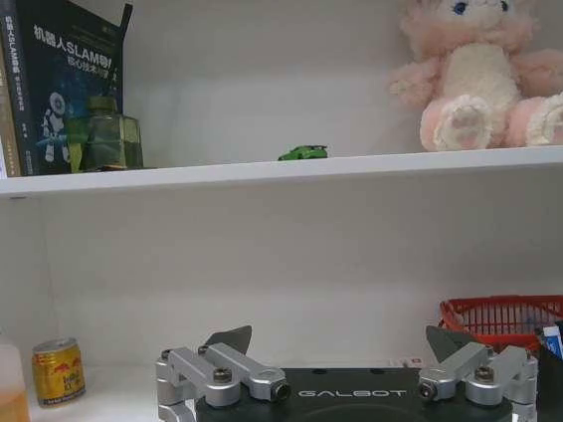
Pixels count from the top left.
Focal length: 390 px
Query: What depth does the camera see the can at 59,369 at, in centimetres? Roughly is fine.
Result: 59 centimetres
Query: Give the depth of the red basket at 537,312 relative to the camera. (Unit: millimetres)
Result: 657 millimetres
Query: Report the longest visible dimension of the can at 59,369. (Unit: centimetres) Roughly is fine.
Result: 10 centimetres
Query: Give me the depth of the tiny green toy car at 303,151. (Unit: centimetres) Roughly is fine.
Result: 49 centimetres
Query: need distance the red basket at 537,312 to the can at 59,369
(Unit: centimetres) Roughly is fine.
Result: 77 centimetres
